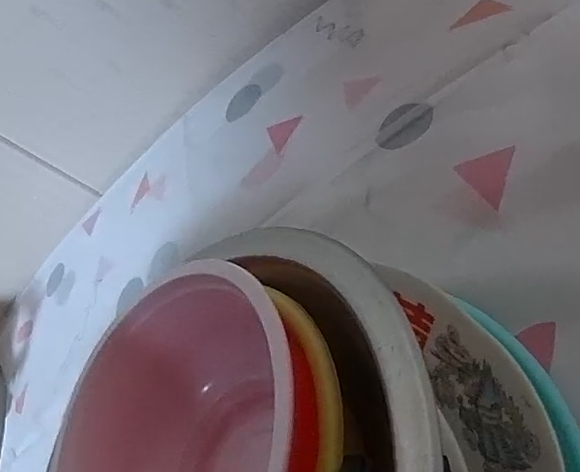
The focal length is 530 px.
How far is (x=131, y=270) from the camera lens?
0.34 metres

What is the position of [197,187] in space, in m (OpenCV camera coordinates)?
(-0.059, -0.032, 0.333)

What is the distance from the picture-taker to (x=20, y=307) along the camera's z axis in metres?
0.47

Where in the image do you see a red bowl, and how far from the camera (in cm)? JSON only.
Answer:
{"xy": [300, 418], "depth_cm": 10.5}

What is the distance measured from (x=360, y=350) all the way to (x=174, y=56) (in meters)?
0.33

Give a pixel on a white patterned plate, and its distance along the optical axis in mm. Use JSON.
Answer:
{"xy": [488, 409], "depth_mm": 121}

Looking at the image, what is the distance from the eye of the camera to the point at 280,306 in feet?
0.44

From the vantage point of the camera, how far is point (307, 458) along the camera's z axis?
4.02 inches

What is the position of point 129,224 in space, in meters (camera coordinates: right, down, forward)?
(-0.118, -0.011, 0.376)

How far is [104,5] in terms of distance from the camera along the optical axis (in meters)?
0.34

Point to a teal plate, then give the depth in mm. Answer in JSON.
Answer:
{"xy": [574, 461], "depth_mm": 108}

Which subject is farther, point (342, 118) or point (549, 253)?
point (342, 118)

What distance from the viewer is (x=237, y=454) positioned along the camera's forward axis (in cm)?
17.0

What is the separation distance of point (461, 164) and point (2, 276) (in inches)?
17.24

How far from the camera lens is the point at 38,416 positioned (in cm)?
35.8

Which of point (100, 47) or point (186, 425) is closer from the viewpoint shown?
point (186, 425)

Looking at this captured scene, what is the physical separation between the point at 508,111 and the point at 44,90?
329 millimetres

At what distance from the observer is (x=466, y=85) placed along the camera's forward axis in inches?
8.87

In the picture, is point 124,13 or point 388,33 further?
point 124,13

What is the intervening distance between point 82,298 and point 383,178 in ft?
0.85
